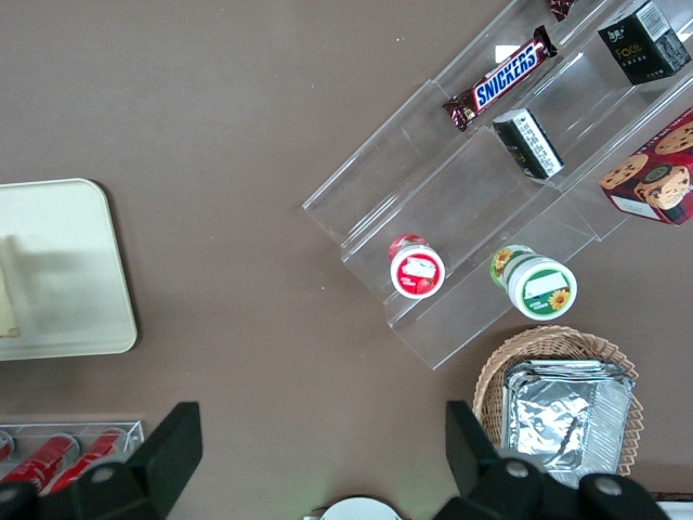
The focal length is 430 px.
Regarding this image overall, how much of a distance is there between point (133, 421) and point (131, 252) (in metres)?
0.280

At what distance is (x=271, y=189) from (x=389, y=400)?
1.195 ft

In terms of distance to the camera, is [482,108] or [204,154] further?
[204,154]

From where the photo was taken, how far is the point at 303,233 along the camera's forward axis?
599 mm

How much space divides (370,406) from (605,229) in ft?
1.346

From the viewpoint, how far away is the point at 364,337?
0.638 metres

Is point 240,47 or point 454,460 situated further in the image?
point 240,47

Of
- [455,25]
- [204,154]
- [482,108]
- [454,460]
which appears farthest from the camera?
[204,154]

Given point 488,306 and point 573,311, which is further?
point 573,311

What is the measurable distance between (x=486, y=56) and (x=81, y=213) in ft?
1.890

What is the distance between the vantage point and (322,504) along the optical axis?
716 millimetres

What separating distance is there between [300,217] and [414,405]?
1.107 feet

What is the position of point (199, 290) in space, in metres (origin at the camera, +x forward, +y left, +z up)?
(0.628, 0.224, -0.050)

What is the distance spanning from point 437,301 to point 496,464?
461mm

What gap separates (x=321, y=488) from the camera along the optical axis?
707 millimetres

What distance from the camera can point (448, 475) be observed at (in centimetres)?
69.8

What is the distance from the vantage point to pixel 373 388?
65.9 cm

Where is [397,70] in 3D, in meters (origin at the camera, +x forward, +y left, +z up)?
(0.540, -0.056, 0.233)

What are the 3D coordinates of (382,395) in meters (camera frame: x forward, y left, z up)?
(0.662, -0.046, -0.215)

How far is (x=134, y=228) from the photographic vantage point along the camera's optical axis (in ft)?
1.992

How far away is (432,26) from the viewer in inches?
20.68

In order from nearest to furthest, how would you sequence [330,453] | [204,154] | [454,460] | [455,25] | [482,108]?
[454,460] < [482,108] < [455,25] < [204,154] < [330,453]

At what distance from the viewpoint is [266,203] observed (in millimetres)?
590
